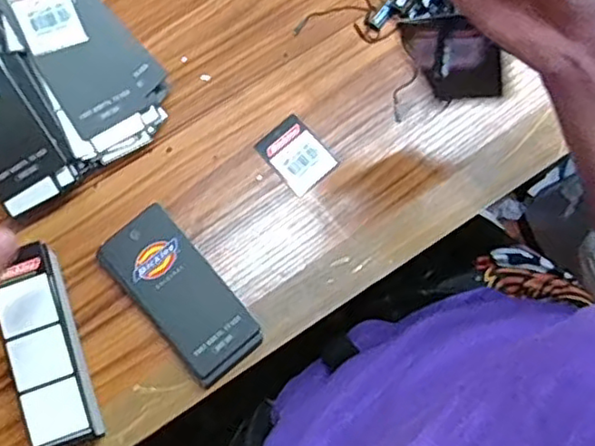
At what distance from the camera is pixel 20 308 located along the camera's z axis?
38.4 cm

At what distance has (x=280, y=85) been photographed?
17.92 inches

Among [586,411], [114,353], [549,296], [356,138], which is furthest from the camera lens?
[549,296]

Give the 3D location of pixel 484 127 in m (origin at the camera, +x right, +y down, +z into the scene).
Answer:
(0.131, -0.067, 0.451)

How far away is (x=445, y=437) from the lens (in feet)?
0.975

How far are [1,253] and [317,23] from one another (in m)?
0.277

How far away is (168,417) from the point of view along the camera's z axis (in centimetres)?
40.1

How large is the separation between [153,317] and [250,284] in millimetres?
66

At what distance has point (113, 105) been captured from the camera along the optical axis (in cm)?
41.3

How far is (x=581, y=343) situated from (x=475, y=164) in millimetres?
179

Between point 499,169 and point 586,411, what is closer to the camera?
point 586,411

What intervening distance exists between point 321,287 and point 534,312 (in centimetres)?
13.6

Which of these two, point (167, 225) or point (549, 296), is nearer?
point (167, 225)

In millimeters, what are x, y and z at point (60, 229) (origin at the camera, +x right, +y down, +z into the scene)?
(-158, 5, 418)

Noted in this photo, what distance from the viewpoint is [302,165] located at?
0.442 metres

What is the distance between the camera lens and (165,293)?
0.405 meters

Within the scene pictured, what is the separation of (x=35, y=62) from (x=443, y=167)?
0.917 feet

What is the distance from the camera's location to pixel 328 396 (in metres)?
0.428

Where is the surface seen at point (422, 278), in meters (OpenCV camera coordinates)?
(0.110, 0.049, 0.568)

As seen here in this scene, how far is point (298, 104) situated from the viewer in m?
0.451

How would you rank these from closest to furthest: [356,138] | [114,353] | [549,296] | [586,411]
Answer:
[586,411] < [114,353] < [356,138] < [549,296]

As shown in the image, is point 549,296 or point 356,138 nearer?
point 356,138

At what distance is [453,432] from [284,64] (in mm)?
279
